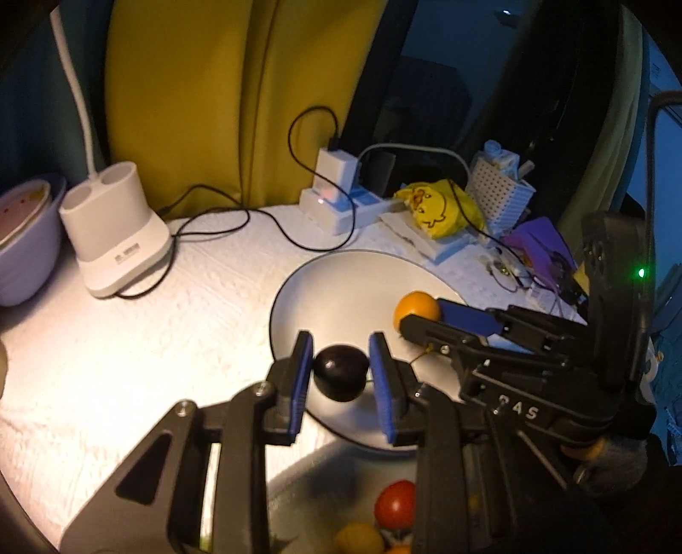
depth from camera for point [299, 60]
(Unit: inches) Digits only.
7.3
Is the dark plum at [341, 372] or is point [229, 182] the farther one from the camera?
point [229, 182]
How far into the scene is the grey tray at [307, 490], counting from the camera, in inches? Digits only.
4.4
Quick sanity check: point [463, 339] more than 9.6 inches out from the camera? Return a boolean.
false
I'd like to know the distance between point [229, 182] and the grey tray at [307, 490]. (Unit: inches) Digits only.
11.9
